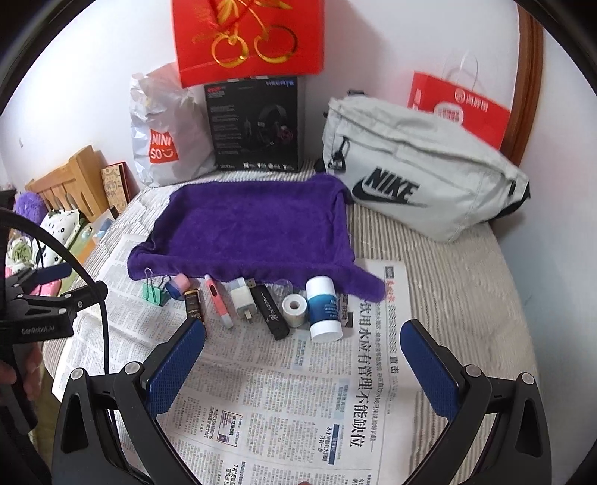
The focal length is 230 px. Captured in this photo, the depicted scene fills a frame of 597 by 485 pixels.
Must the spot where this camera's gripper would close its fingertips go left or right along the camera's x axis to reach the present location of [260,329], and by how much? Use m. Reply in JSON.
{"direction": "left", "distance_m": 0.055}

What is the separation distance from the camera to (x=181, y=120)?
37.8 centimetres

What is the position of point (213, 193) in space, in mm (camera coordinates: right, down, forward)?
(-184, -124, 435)

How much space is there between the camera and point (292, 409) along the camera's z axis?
20.4 cm

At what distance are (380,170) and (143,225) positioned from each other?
19.36 inches

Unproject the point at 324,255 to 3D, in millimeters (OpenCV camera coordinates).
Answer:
(32, 3, 344)

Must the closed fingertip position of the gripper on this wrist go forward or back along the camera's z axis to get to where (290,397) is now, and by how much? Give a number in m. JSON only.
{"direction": "forward", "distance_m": 0.084}

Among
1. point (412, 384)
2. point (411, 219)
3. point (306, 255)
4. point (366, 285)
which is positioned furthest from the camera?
point (411, 219)

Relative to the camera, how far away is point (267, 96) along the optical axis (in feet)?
1.254

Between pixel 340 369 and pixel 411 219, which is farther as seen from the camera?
pixel 411 219

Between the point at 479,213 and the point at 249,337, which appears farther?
the point at 479,213

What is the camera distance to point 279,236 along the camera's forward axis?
37.2 cm

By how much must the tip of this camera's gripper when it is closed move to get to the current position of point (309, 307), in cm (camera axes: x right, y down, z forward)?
(0.5, 2.8, 14.0)

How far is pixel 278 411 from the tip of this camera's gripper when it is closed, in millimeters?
154

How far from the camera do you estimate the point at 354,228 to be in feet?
1.295

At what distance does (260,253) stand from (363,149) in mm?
251

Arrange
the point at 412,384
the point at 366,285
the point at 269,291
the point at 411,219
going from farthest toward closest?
the point at 411,219 > the point at 269,291 > the point at 366,285 > the point at 412,384

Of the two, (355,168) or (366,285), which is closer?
(366,285)

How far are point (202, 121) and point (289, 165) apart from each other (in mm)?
240

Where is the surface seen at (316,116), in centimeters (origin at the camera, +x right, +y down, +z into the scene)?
(3.1, -33.1, 48.2)

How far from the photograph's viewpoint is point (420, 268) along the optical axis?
1.101ft

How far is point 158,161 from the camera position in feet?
1.411

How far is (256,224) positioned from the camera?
39.3 centimetres

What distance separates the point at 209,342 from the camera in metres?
0.256

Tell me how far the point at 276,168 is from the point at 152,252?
0.336 meters

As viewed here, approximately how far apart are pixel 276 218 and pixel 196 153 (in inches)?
11.03

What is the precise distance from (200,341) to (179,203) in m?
0.396
